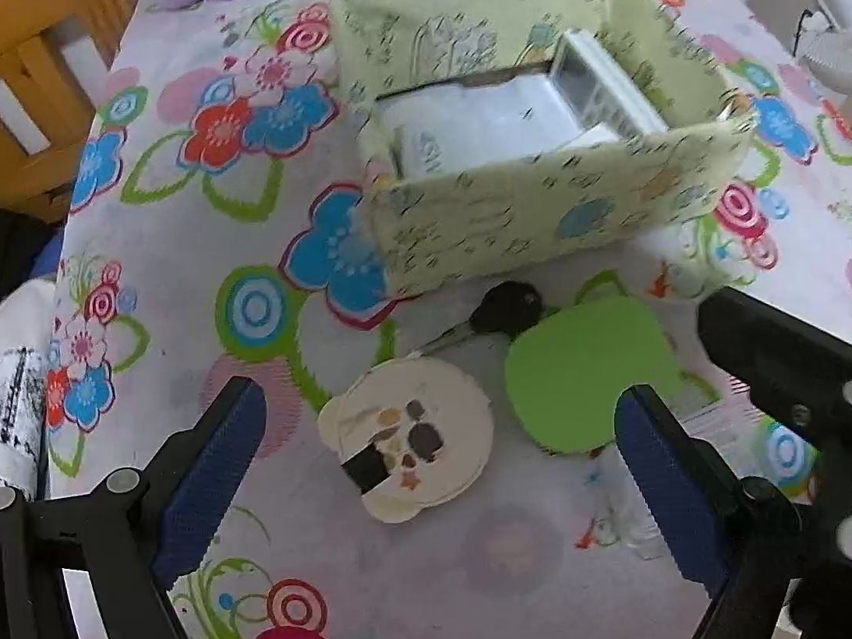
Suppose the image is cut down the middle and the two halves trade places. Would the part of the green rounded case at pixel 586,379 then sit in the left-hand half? Yes.
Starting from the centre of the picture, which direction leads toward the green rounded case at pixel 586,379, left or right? Right.
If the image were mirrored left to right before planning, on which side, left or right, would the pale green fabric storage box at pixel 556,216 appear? Left.
